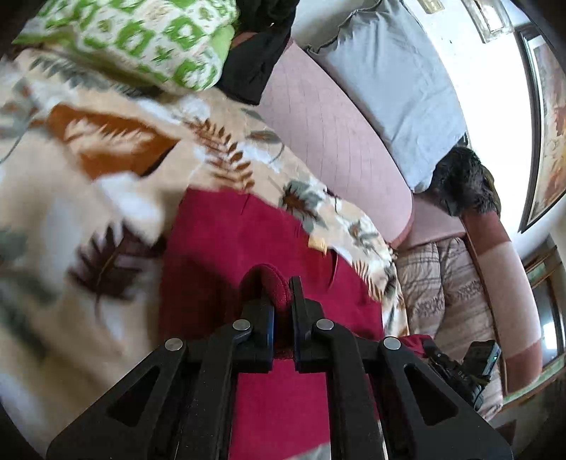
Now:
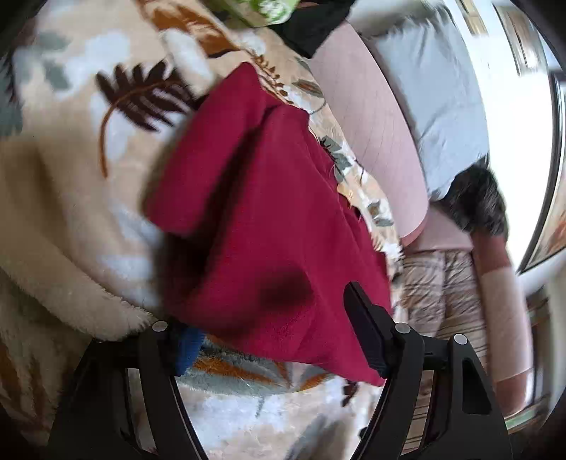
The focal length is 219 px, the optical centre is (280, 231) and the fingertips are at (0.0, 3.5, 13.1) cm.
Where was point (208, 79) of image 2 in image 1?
[156, 219]
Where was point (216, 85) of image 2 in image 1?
[170, 219]
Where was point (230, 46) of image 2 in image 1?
[169, 141]
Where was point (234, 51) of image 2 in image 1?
[175, 147]
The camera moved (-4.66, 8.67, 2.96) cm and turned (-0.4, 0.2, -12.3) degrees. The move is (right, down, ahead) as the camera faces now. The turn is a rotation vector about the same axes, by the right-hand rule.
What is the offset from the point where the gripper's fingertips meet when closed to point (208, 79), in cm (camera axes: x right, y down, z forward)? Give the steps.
Same point in image 1: (156, 219)
Lens distortion: too large to triangulate
Estimated depth ≈ 13.7 cm
Right of the camera ≈ -5.7 cm
Down from the camera ≈ -12.1 cm
From the fingertips = (right, down, depth) − fingertips = (-5.7, -12.1, 13.7) − (0.0, 3.5, 13.1) = (-5.7, -15.6, 0.6) cm
Between the fingers? no
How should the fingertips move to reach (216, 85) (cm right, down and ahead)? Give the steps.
Same point in image 1: (170, 219)
Lens distortion: too large to triangulate
Estimated depth ≈ 14.4 cm
Right of the camera ≈ -5.2 cm
Down from the camera ≈ -11.9 cm
From the fingertips = (right, down, depth) − fingertips = (-5.2, -11.9, 14.4) − (0.0, 3.5, 13.1) = (-5.2, -15.4, 1.3) cm
Between the fingers? no
